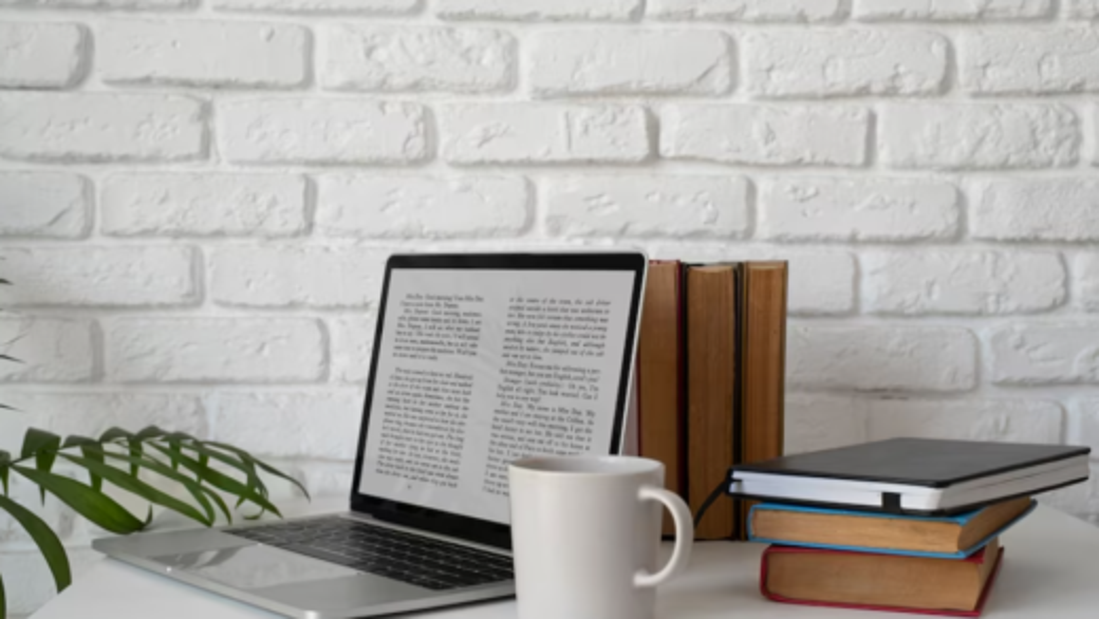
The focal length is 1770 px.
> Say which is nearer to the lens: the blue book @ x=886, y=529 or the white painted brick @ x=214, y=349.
the blue book
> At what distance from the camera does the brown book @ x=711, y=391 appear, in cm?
134.2 centimeters
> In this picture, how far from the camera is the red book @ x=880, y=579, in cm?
108.1 centimeters
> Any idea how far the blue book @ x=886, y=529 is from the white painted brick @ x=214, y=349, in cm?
70.8 centimeters
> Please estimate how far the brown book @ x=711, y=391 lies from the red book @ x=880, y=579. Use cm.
29.1 centimeters
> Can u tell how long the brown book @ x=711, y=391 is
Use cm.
20.4 centimeters
